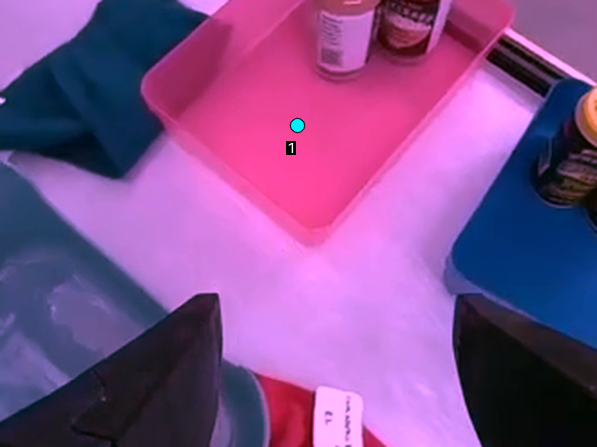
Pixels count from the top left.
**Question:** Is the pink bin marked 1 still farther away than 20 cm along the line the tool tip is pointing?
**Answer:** yep

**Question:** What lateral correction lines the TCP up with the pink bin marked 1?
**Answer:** left: 0.8 cm

